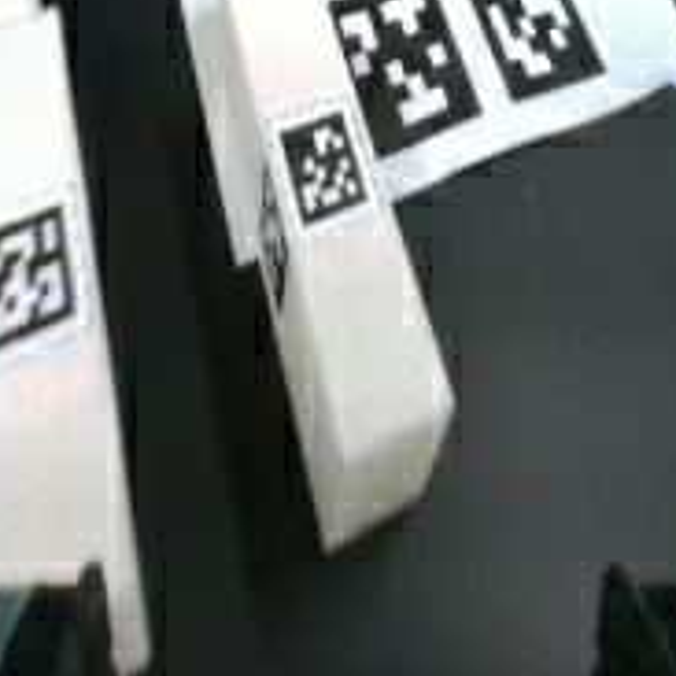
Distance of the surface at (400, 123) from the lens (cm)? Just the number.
21.5
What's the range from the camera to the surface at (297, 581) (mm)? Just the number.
155
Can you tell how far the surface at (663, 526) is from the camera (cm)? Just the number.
17.8
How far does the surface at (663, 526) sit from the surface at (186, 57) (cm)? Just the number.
17.9
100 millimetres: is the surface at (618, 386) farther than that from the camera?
yes
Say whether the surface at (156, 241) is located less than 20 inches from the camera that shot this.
yes
